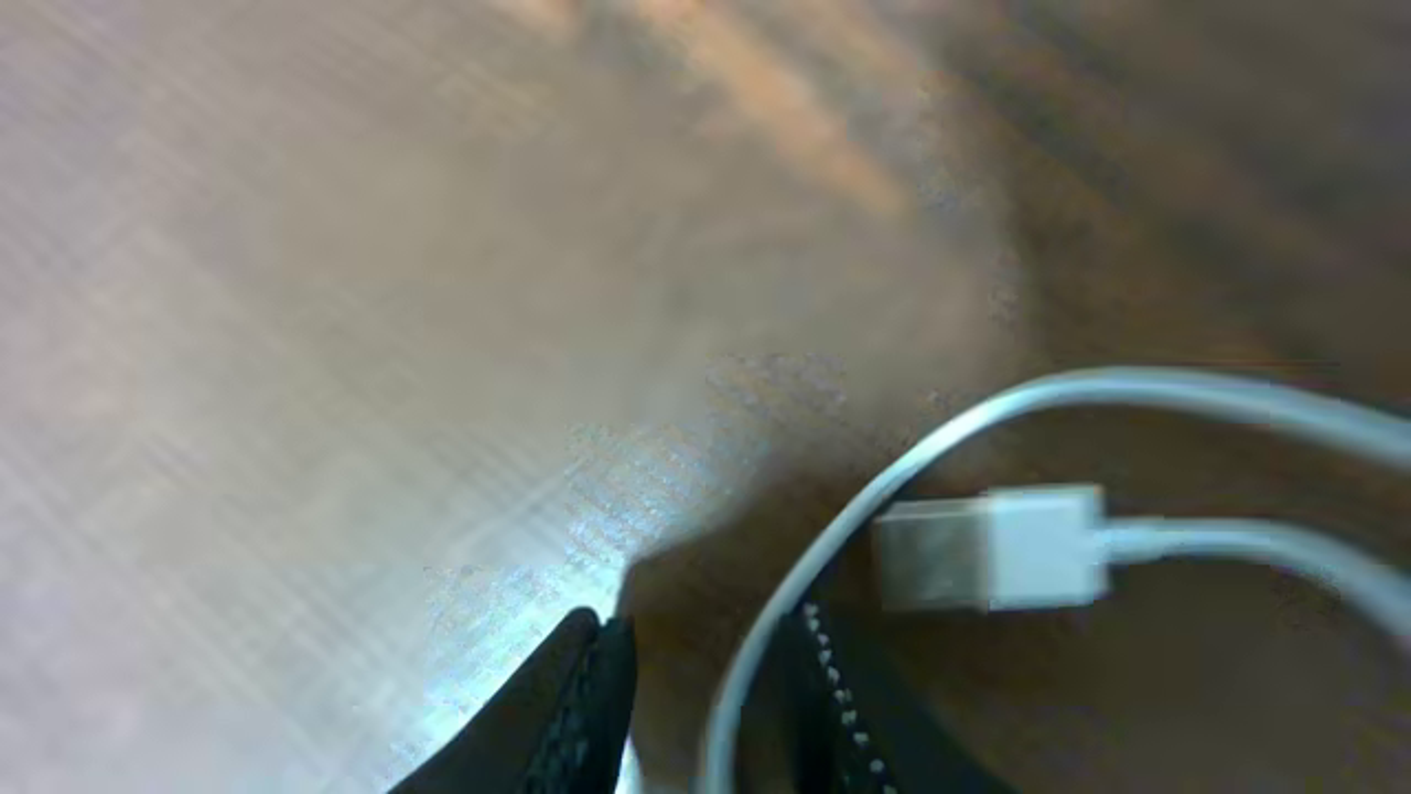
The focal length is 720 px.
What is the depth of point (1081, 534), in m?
0.091
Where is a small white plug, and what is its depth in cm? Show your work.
Location: (1002, 550)
Edge pixels: (876, 558), (1099, 544)
Apparent size = sqrt((1099 - 876)^2 + (558 - 544)^2) = 223 px
Physical size: about 2.8 cm
Depth = focal length * physical size / apparent size = 720 * 2.8 / 223 = 9.0 cm
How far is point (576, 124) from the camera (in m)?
0.109
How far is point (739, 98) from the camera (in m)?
0.105
